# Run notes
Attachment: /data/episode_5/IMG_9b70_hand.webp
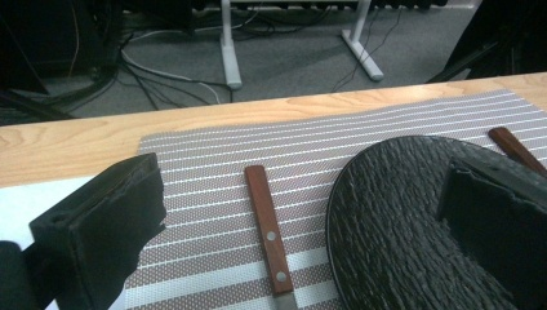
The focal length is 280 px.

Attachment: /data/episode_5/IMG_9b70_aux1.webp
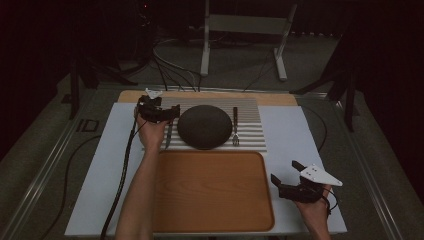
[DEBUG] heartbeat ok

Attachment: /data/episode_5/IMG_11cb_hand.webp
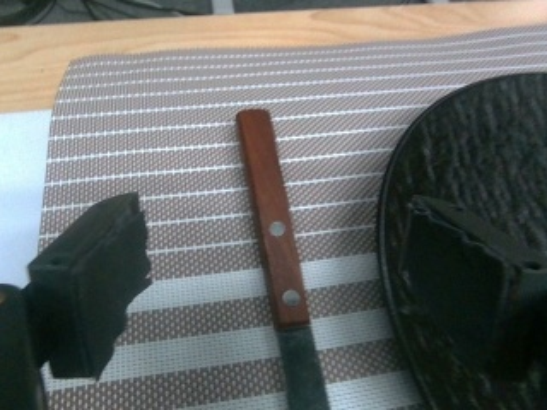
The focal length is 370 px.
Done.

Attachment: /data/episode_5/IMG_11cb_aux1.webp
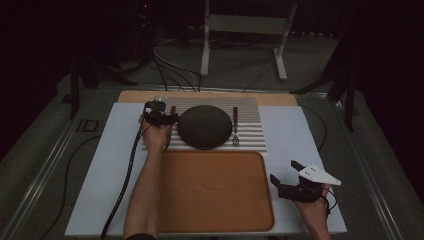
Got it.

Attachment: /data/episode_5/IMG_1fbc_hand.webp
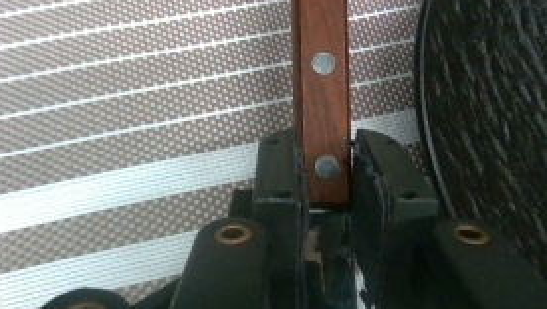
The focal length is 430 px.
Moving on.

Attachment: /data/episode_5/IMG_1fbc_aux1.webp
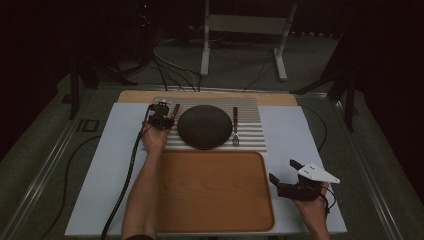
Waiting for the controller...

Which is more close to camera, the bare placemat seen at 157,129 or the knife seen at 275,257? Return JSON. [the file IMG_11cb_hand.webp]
{"result": "knife"}
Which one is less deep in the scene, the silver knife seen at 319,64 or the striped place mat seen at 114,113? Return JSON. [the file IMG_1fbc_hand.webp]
{"result": "silver knife"}
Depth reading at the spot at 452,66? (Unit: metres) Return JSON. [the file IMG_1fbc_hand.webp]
{"result_m": 0.120}
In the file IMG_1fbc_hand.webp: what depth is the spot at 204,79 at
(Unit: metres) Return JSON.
{"result_m": 0.141}
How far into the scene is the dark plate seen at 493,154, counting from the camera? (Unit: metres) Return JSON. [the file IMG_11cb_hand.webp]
{"result_m": 0.173}
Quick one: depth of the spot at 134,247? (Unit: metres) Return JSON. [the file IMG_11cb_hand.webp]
{"result_m": 0.089}
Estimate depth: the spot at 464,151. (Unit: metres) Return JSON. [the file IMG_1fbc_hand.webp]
{"result_m": 0.113}
